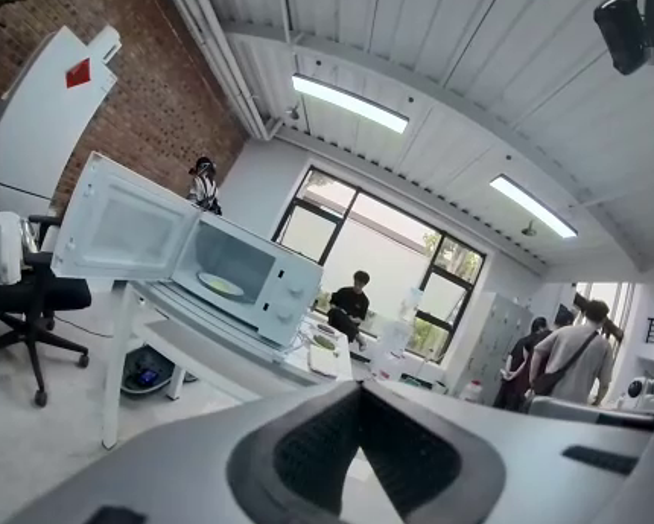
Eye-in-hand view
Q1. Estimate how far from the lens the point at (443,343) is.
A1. 323.0 cm

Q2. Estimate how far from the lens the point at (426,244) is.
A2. 340.7 cm

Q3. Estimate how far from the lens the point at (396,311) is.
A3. 341.3 cm

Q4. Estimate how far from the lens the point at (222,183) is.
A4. 344.4 cm

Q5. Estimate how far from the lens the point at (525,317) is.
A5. 262.4 cm

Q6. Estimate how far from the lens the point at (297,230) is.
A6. 364.4 cm

